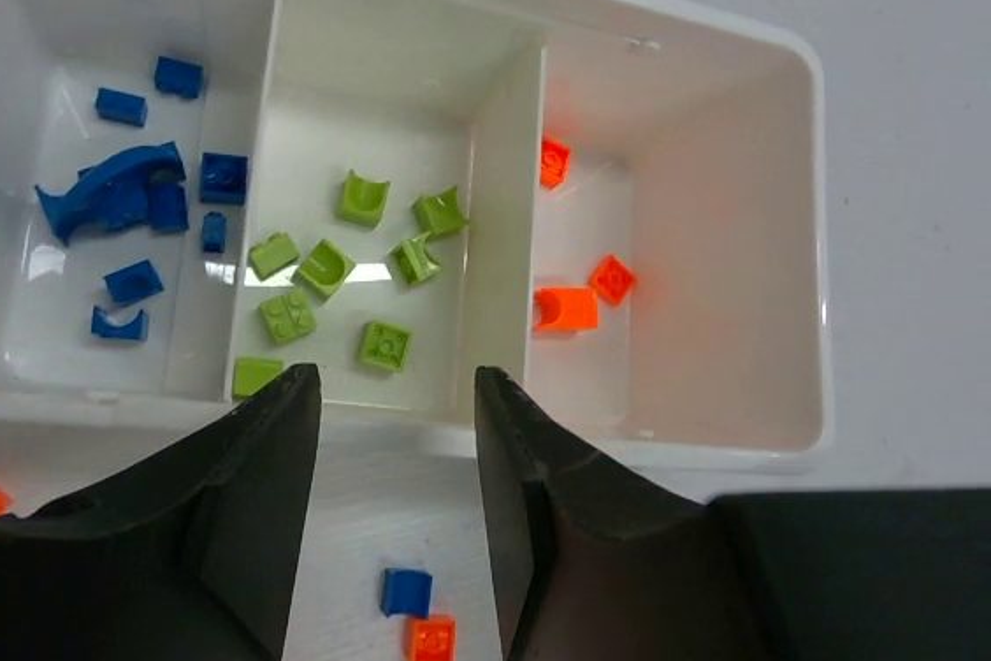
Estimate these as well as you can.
In image coordinates, the gripper lies on the following side of the lime green brick near (x=290, y=320): right.
In the image, the lime green brick near (x=290, y=320) is, relative to the blue brick near (x=115, y=106), on the right.
Left/right direction to push the blue brick near (x=115, y=106) to the blue lego near (x=406, y=589): right.
The answer for where the blue brick near (x=115, y=106) is vertically in the image relative to the blue lego near (x=406, y=589) is up.
